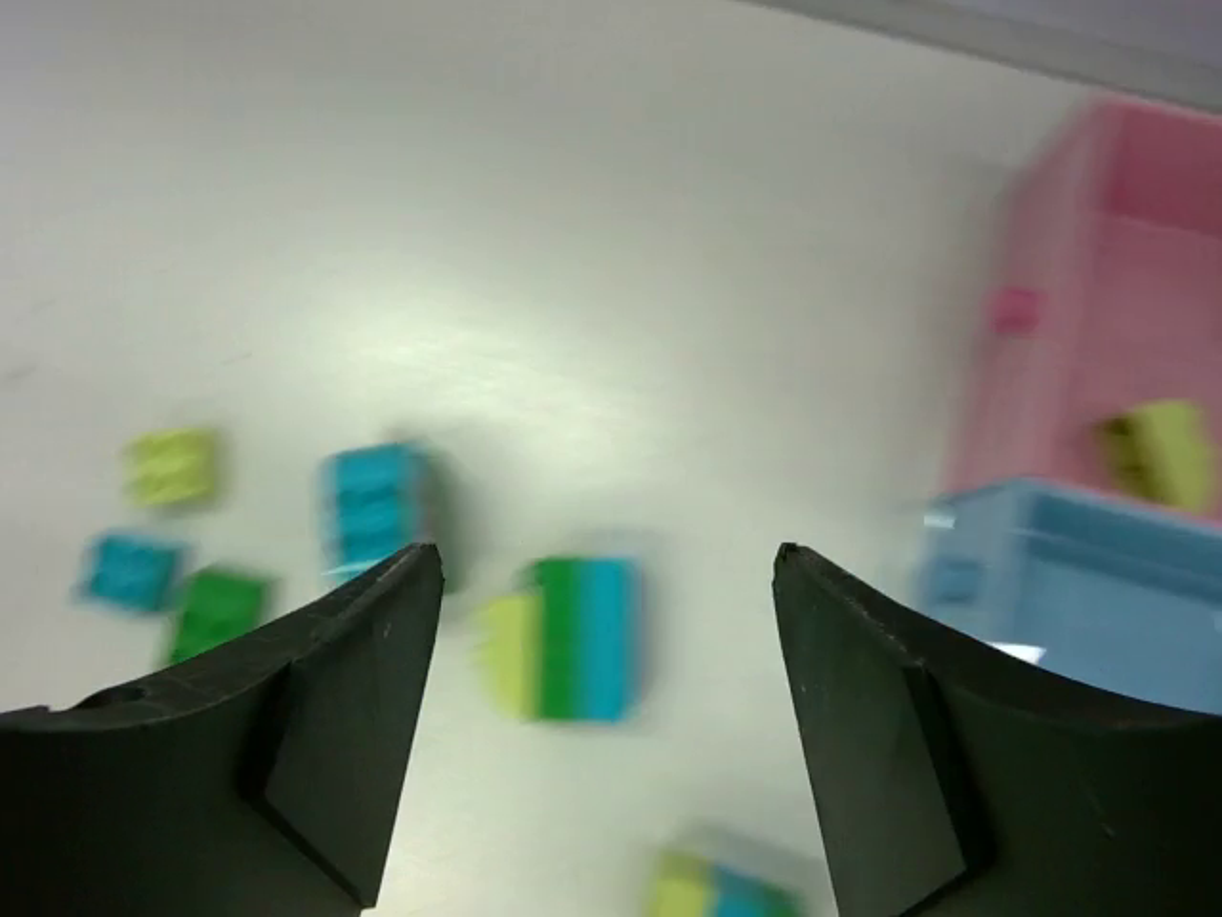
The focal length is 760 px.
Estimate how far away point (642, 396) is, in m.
0.335
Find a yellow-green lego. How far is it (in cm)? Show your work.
Location: (172, 463)
Edge pixels: (170, 431), (175, 504)
Size in pixels = √((175 - 170)² + (504 - 431)²) = 73 px
True size ≈ 3.2 cm
Distance = focal length × true size / size in pixels = 760 × 3.2 / 73 = 33.3 cm
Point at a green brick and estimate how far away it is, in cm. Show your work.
Location: (558, 574)
Edge pixels: (557, 558), (557, 719)
Size in pixels = 719 - 558 = 161 px
True size ≈ 6.1 cm
Distance = focal length × true size / size in pixels = 760 × 6.1 / 161 = 28.8 cm
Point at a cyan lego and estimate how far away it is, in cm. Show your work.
Location: (134, 568)
Edge pixels: (124, 605), (141, 537)
Size in pixels = √((141 - 124)² + (605 - 537)²) = 70 px
True size ≈ 3.0 cm
Distance = focal length × true size / size in pixels = 760 × 3.0 / 70 = 32.6 cm
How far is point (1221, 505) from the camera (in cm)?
30.5
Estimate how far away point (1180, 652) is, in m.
0.302
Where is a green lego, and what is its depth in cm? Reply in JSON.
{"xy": [222, 600], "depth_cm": 31.7}
